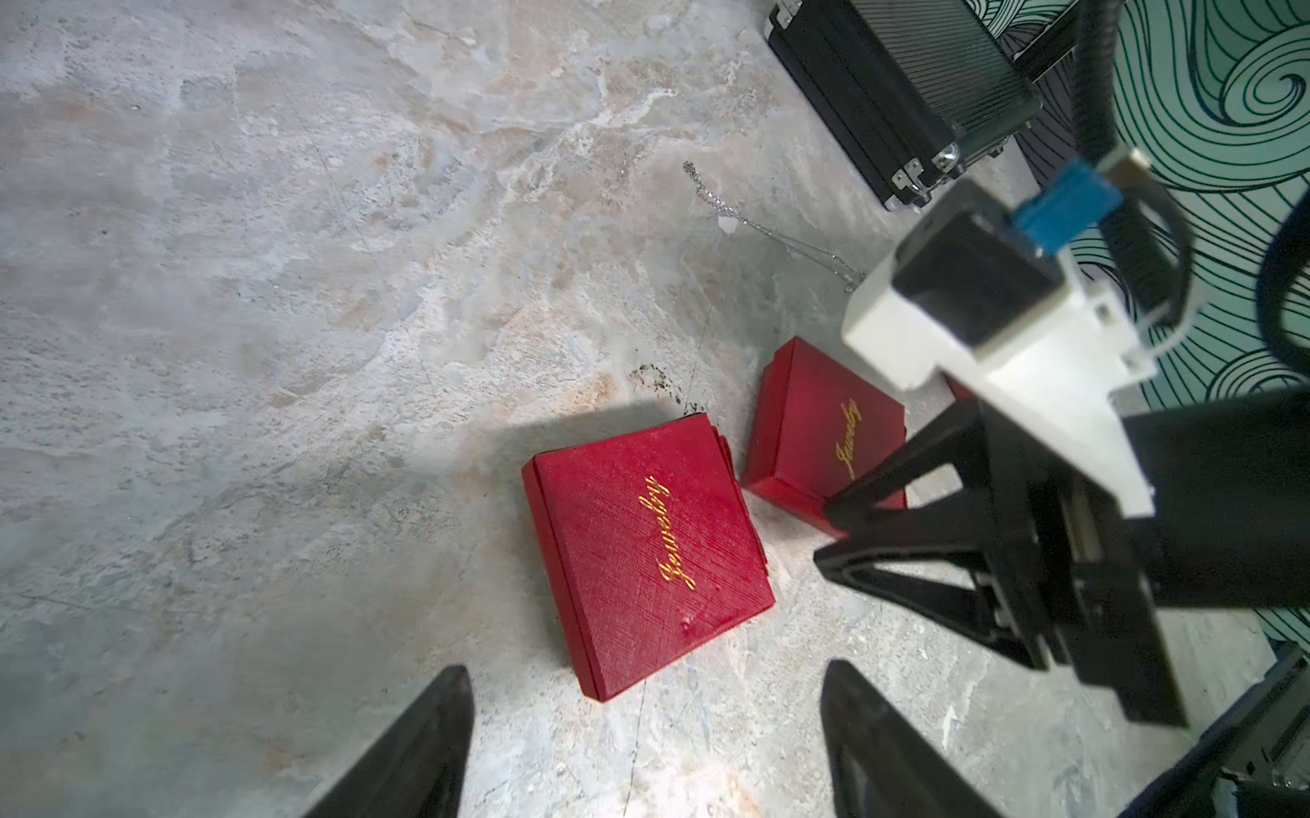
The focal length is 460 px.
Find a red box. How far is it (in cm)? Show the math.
Position in the image: (652, 552)
Edges: (550, 583), (753, 526)
Size in the image = sqrt((753 - 550)^2 + (583 - 526)^2) = 211 px
Actual size: about 8.9 cm
Depth = focal length * actual size / size in the image = 460 * 8.9 / 211 = 19.4 cm
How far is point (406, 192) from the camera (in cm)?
22.6
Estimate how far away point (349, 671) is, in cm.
15.9
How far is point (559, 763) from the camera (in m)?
0.176
